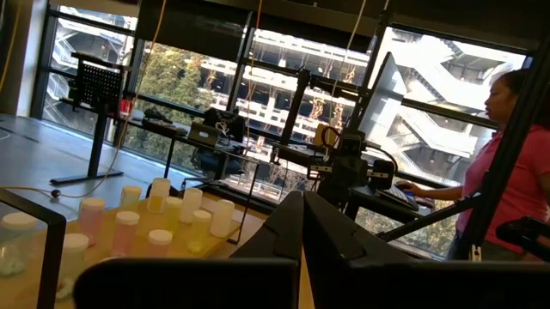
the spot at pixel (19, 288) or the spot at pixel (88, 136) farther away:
The spot at pixel (88, 136).
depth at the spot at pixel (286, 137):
1.73m.
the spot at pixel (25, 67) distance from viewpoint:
3.88m.
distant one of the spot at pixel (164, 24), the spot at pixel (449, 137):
The spot at pixel (164, 24).
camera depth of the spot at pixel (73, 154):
3.29m.
